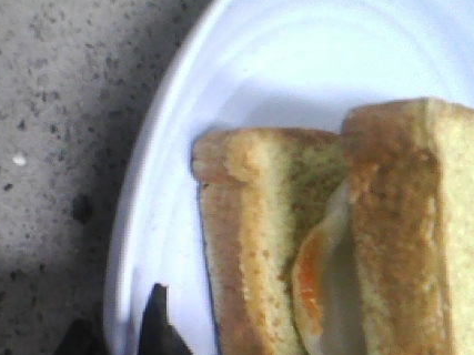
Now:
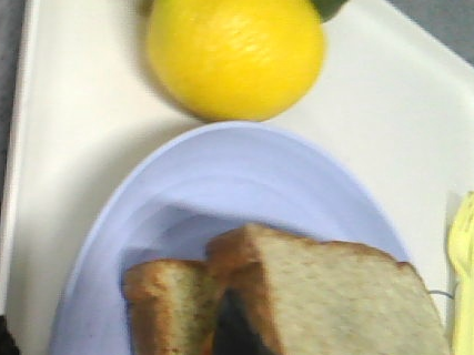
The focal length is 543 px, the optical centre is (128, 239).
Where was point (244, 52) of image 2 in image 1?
out of view
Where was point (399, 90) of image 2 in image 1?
out of view
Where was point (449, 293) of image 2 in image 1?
out of view
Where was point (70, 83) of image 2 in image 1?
out of view
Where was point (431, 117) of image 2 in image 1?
out of view
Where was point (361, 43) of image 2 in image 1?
out of view
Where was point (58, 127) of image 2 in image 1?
out of view
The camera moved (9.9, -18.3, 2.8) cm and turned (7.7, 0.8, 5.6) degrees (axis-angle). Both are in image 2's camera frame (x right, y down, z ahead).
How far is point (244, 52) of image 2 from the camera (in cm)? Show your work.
In image 1: out of view, so can't triangulate
Depth ~ 20.2 cm
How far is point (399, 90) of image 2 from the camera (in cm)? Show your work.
In image 1: out of view, so can't triangulate
Depth ~ 36.5 cm
